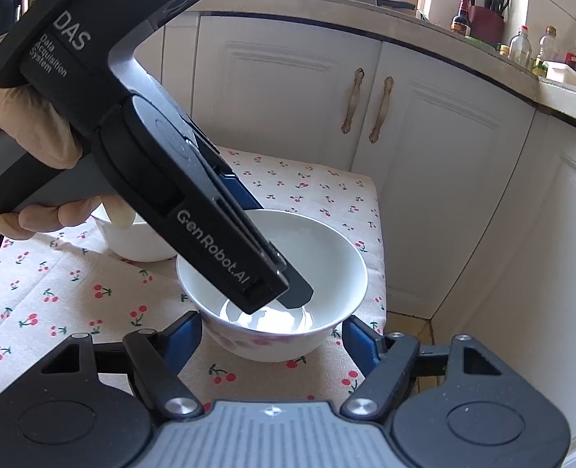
<question>Verify: the bowl at <331, 266> has smaller depth from the camera than the point at <366, 428>. True or false?</question>
<answer>False</answer>
<question>what depth is the point at <213, 91> at
[millimeters] No need to be exact. Write numbers in words.</question>
<answer>Six hundred eleven millimetres</answer>
<question>How far away from the viewer does the point at <322, 376> sit? [millimeters] No need to be exact. Write numbers in words.</question>
<answer>One hundred seventy-six millimetres</answer>
<question>Tell me if the point at <376, 146> is beyond 400 millimetres from the camera. True or false?</question>
<answer>True</answer>
<question>Looking at this photo, what's the depth of the point at <346, 141>? [millimeters] No need to be exact. Write numbers in words.</question>
<answer>Six hundred twenty-five millimetres</answer>
<question>Checking: how far is the point at <326, 49> from my camera right now? [millimeters] No need to be exact. Write numbers in words.</question>
<answer>Five hundred twenty-five millimetres</answer>
<question>the camera and the point at <283, 458> less than 90 millimetres apart? True or false?</question>
<answer>True</answer>
<question>So how far is the point at <346, 141> from the bowl at <331, 266>? [millimeters] No need to be exact. Write numbers in words.</question>
<answer>Five hundred six millimetres</answer>
